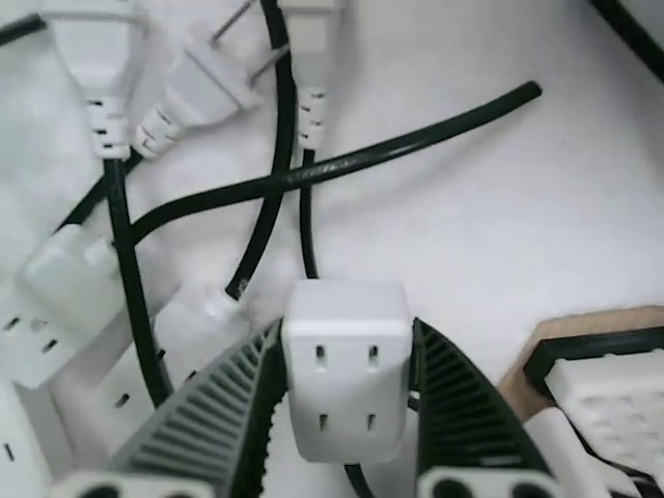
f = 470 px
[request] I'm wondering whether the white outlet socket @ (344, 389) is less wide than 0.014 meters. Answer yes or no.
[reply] No
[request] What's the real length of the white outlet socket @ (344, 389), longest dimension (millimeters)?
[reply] 51 millimeters
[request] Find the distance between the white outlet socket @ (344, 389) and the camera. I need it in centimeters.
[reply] 11.5 centimeters
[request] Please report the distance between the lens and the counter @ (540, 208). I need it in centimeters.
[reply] 13.8 centimeters
